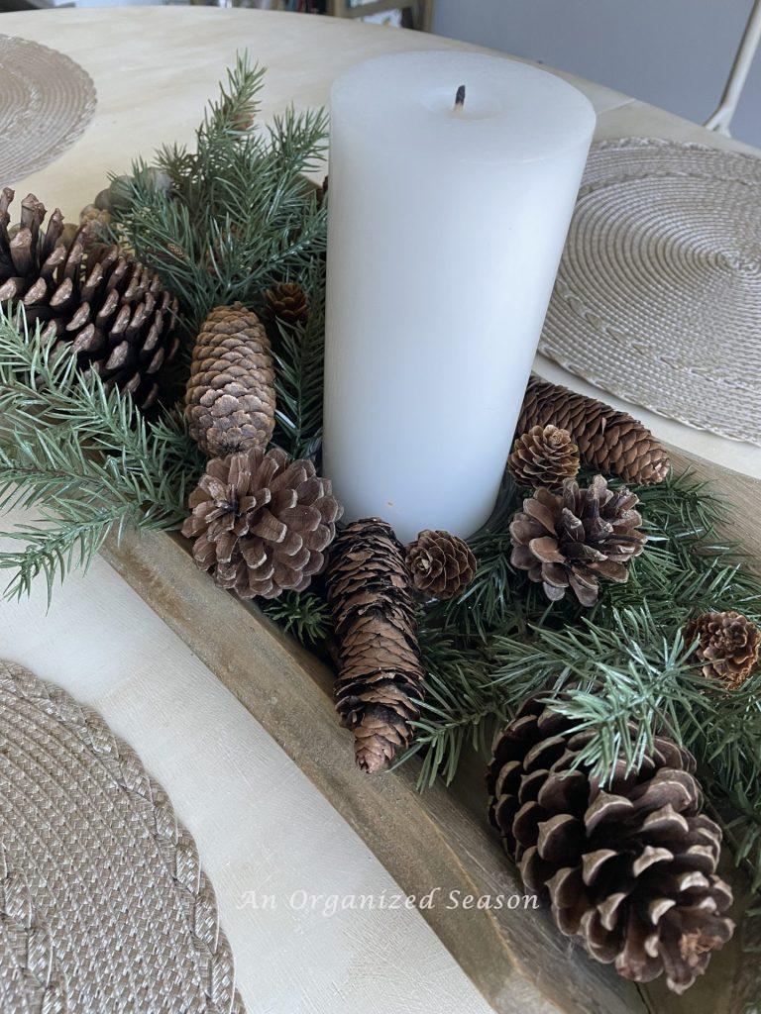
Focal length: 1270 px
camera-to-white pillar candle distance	0.341 meters
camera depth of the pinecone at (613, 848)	0.320 meters
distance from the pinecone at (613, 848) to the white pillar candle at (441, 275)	0.155 meters
